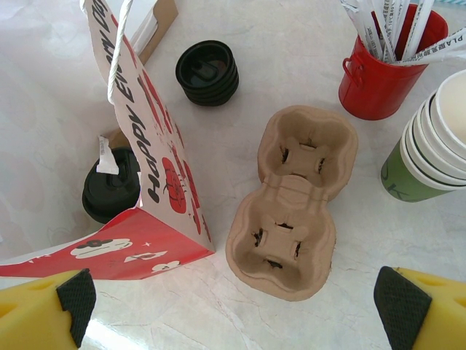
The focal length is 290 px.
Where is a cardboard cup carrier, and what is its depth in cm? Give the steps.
Position in the image: (291, 197)
Edge pixels: (266, 293), (326, 111)
Apparent span = sqrt((326 - 266)**2 + (293 - 111)**2) = 192 px
Actual span ~ 21.3 cm
Depth = focal length * actual span / apparent span = 290 * 21.3 / 192 = 32.2 cm
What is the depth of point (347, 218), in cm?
37.6
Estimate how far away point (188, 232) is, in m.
0.242
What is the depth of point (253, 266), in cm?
30.1
